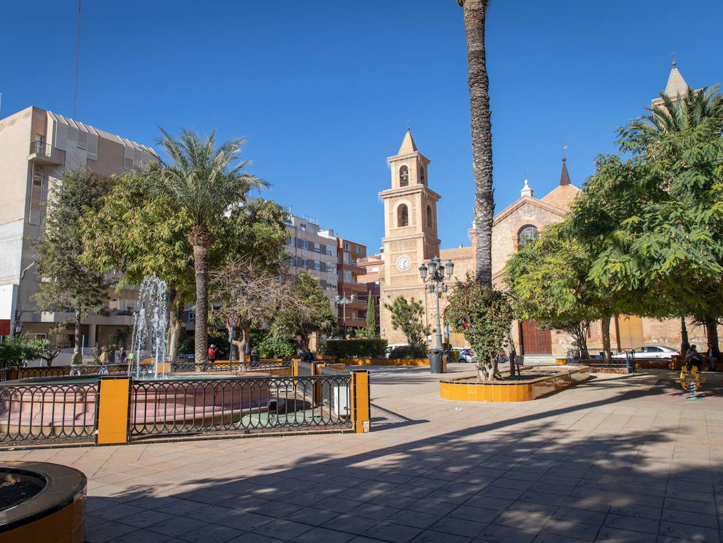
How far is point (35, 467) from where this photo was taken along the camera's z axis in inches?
176

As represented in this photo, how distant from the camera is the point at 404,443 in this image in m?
8.04

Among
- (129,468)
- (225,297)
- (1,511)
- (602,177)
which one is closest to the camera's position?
(1,511)

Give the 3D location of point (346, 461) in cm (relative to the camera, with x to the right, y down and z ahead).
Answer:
(-20, 251, 694)

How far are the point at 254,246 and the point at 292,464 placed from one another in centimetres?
1987

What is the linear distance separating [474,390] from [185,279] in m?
15.3

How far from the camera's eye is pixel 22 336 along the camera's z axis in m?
23.7

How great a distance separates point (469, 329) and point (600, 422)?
4.37m

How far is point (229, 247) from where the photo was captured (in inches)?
983

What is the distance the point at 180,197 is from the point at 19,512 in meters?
17.0

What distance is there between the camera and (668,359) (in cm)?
2831

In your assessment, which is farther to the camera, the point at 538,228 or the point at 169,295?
the point at 538,228

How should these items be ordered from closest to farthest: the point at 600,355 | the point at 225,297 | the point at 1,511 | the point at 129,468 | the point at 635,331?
the point at 1,511 → the point at 129,468 → the point at 225,297 → the point at 600,355 → the point at 635,331

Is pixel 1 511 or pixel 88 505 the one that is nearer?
pixel 1 511

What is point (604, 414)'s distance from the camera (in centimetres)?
1086

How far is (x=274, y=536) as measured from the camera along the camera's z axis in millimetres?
4357

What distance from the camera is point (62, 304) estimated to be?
31905 mm

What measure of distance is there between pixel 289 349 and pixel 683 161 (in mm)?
27119

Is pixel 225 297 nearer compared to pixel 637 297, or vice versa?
pixel 637 297

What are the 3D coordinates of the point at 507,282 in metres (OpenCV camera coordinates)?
(7.69, 0.56, 27.54)

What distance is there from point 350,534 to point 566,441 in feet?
16.2

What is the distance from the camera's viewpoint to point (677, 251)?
31.6ft

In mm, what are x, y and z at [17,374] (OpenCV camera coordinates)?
(-8529, 2541, 13066)
